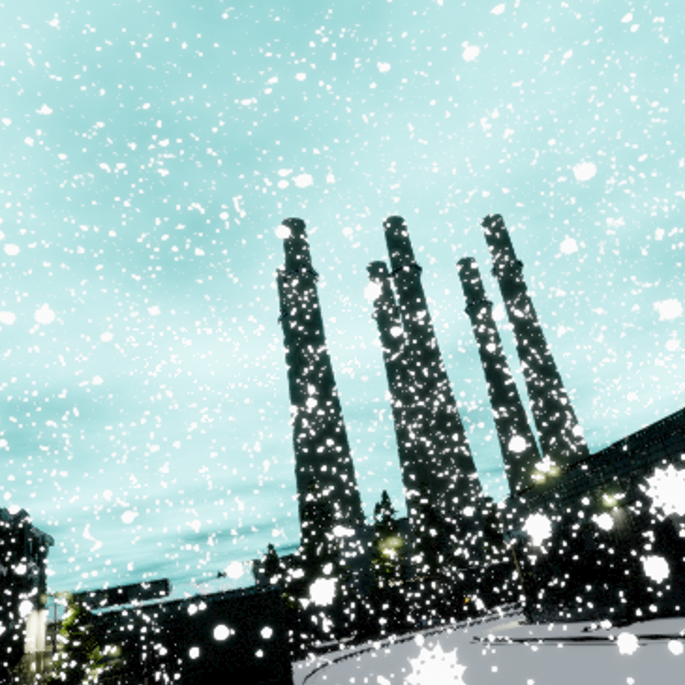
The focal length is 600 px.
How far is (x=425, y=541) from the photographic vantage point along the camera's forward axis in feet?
250

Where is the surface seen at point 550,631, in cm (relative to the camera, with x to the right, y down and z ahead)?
(1114, 1531, 3131)

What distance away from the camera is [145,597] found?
6957cm

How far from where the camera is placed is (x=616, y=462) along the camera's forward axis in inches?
1156

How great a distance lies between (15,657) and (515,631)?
40.3m

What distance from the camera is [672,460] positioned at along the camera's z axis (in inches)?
1008

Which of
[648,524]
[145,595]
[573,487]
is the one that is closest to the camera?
[648,524]

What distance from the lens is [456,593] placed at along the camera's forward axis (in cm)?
6442

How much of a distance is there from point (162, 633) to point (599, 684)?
43.0 meters

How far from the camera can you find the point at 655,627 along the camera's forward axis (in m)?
23.7

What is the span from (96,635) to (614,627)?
56420 mm

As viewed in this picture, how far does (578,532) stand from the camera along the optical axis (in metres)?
32.7

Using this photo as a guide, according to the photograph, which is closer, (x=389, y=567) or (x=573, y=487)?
(x=573, y=487)

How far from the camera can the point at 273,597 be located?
52.9 feet

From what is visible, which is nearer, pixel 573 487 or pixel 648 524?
pixel 648 524

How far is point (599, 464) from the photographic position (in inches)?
1200

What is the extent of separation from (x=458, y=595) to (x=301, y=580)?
18.8m

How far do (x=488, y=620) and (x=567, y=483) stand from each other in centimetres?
3018

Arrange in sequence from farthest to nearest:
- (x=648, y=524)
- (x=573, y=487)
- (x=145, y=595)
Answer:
(x=145, y=595)
(x=573, y=487)
(x=648, y=524)

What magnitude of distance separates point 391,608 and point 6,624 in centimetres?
3755

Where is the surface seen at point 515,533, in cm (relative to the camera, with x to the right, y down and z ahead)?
(1184, 1297, 4015)

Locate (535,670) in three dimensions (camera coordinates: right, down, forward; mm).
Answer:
(6856, 11526, 20782)
